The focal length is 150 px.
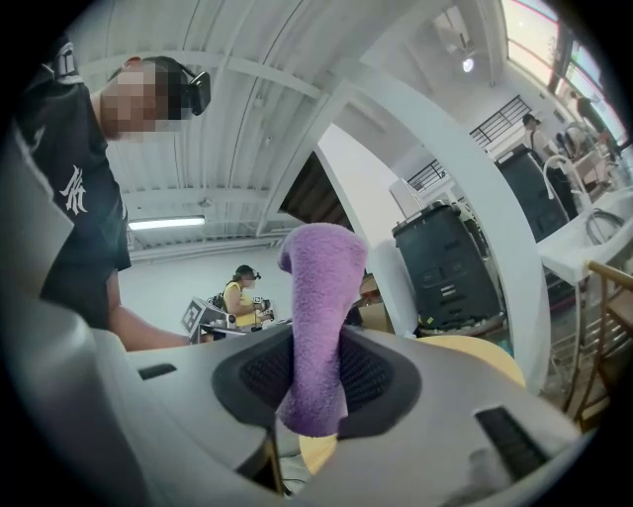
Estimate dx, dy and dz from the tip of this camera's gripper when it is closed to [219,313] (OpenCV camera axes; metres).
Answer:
(-0.183, 0.069, 0.141)

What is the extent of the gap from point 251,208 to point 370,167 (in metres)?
2.108

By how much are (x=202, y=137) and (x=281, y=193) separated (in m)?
1.259

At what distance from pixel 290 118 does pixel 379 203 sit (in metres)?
1.394

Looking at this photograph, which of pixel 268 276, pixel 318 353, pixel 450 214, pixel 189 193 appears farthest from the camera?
pixel 268 276

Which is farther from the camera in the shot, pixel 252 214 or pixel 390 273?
pixel 252 214

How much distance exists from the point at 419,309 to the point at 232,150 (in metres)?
2.470

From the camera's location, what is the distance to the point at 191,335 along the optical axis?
0.621 feet

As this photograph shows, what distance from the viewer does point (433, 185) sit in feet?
13.561

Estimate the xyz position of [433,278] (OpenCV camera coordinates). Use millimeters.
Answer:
(845, 205, 915)

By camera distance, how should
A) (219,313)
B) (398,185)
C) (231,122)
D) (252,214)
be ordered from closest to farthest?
(219,313) → (231,122) → (398,185) → (252,214)

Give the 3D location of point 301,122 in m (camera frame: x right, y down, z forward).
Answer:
(-0.166, -1.341, 1.279)

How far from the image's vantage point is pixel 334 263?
0.305 ft

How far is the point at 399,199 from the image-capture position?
6.574 ft

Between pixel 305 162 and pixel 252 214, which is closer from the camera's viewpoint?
pixel 305 162

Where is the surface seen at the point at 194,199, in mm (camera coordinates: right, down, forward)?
(-1615, -671, 1589)

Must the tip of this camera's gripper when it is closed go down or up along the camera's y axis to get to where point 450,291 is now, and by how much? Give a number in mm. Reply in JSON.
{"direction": "down", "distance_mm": 234}

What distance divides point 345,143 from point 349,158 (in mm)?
538

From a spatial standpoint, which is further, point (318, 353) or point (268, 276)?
point (268, 276)

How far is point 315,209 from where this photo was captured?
2.632 metres

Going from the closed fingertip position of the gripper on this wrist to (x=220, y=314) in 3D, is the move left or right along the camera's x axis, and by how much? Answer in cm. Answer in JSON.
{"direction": "left", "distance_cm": 18.3}

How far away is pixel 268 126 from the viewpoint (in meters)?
1.311

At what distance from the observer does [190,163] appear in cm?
128.2

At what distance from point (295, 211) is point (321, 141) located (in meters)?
1.355

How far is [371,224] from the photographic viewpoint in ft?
4.319

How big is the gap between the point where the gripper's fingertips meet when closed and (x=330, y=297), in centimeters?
3.2

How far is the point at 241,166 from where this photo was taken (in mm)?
1670
